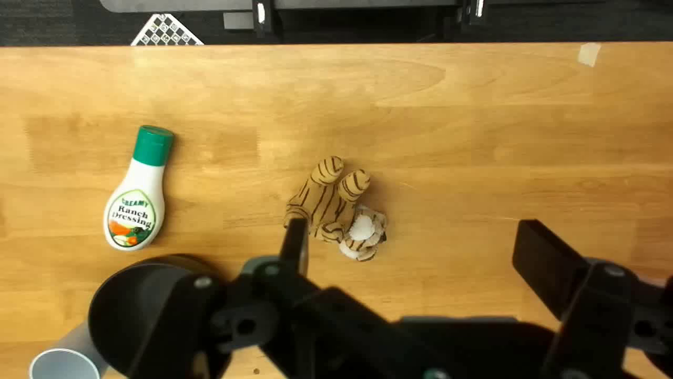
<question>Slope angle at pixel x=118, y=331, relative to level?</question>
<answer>70°</answer>
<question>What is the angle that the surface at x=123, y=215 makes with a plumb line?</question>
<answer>87°</answer>
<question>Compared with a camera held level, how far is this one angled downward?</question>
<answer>74°</answer>
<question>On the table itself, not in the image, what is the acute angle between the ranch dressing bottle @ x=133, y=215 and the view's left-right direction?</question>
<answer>70°</answer>
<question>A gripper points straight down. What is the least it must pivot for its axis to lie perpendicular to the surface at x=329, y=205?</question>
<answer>32°</answer>
